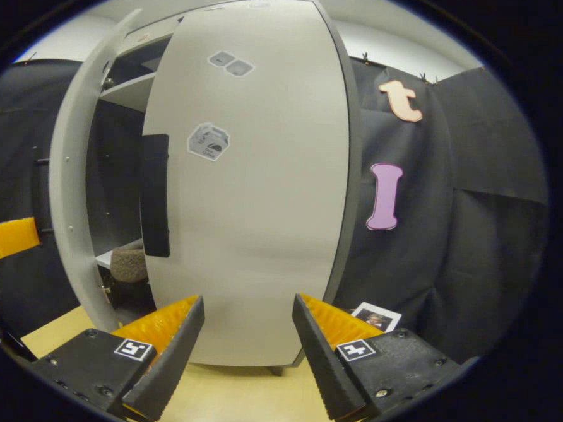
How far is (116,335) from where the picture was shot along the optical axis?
53 millimetres

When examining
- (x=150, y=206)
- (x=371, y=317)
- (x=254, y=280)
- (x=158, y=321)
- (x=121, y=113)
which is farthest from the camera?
(x=371, y=317)

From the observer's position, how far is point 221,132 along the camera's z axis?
8.50 inches

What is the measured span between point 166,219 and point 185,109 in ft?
0.525

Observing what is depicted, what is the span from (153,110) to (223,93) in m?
0.096

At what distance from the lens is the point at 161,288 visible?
0.241 meters

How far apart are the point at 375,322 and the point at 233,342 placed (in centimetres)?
46.4

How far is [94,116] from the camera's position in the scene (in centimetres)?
25.9

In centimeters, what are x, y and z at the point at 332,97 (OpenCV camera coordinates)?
(7.4, -16.5, 21.7)

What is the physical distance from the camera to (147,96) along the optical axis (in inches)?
13.44

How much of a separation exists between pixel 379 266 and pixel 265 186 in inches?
31.28

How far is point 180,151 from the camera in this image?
0.214m

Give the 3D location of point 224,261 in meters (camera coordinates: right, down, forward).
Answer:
(-0.073, 0.075, 0.247)

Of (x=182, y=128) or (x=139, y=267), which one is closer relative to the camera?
(x=182, y=128)

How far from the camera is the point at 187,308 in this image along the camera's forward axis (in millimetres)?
116

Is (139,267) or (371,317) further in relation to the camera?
(371,317)

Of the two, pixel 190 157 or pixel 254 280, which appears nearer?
pixel 190 157

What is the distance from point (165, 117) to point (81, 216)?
32.3 centimetres

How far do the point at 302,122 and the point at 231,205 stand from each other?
0.473 feet

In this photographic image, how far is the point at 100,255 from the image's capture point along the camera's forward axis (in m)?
0.321

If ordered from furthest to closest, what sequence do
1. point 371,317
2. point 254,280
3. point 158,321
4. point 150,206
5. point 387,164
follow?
point 387,164 → point 371,317 → point 254,280 → point 150,206 → point 158,321

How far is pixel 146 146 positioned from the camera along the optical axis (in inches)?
7.17

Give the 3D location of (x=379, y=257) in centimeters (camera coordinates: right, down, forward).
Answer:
(43.7, 21.9, 79.1)
